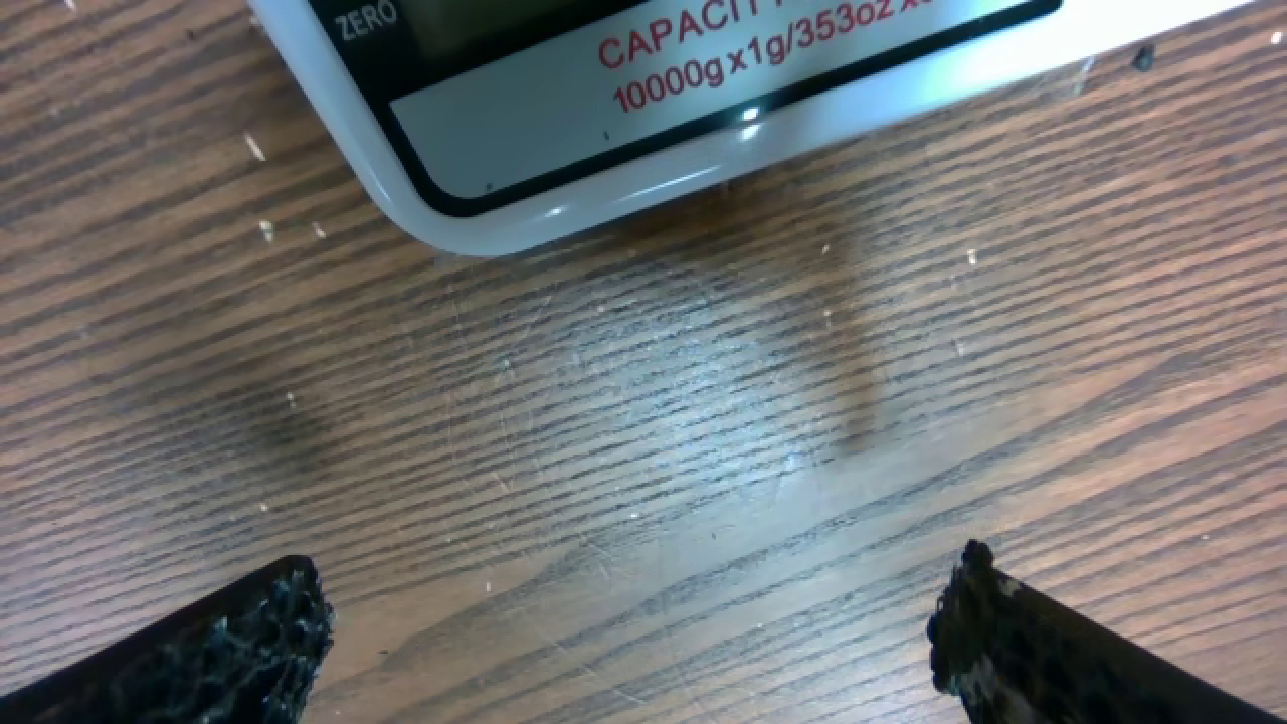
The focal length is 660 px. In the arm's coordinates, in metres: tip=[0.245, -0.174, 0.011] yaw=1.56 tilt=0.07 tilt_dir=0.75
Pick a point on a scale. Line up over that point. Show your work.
Scale: at (529, 117)
Spot straight below the gripper: (634, 495)
Error right in the image: about -0.011 m
Error up in the image: about 0.065 m
Image right, in the arm's axes = (cos(yaw), sin(yaw)) = (cos(1.56), sin(1.56)) = (0.011, 1.000)
Image up, in the arm's axes = (-sin(yaw), cos(yaw)) = (-1.000, 0.011)
Move = error right * image right + error up * image up = -0.011 * (0.011, 1.000) + 0.065 * (-1.000, 0.011) = (-0.065, -0.010) m
Target = tip + move = (0.245, -0.174) + (-0.065, -0.010) = (0.180, -0.184) m
Length of the move = sqrt((-0.065)^2 + (-0.010)^2) = 0.066 m
Lined up already (within 0.02 m)? 0.066 >= 0.02, so no
